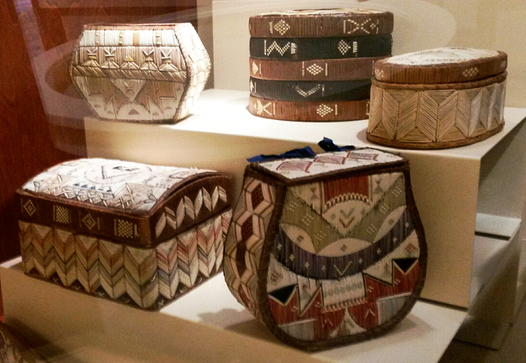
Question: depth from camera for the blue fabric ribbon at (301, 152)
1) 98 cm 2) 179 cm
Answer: 1

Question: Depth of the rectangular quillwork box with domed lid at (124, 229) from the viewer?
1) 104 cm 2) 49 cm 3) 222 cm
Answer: 1

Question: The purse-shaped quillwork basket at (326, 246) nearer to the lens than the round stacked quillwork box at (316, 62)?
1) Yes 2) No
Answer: 1

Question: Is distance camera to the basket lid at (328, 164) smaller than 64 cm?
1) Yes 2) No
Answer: 2

